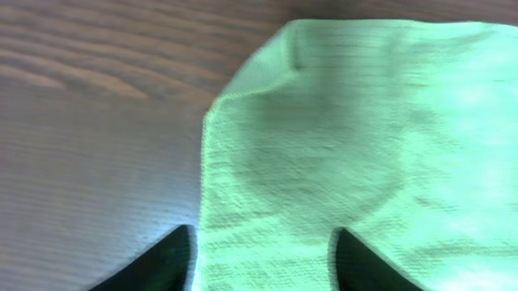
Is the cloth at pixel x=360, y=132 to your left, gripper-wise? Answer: no
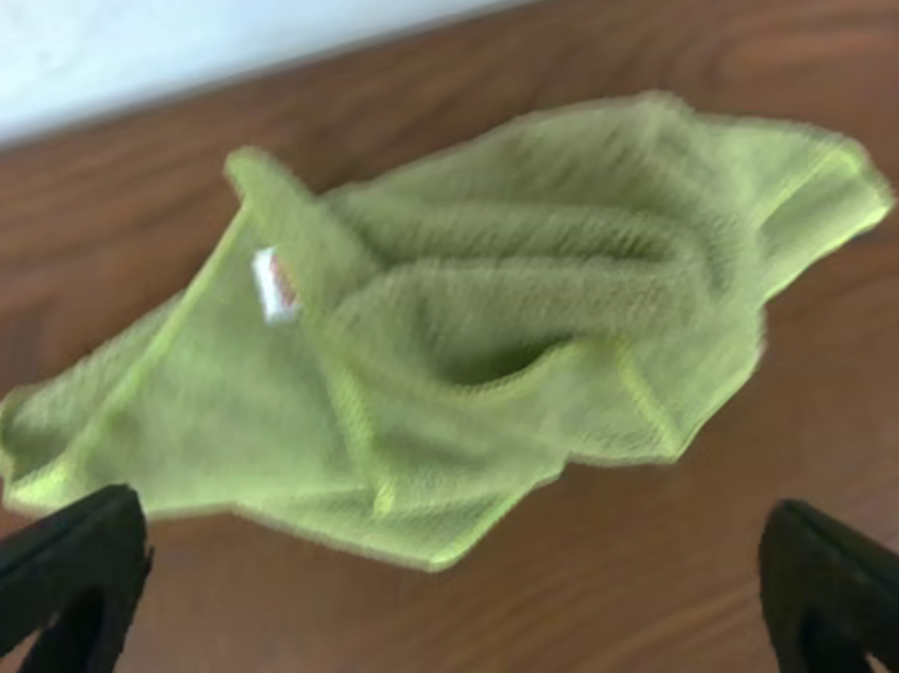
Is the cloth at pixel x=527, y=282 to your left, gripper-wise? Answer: no
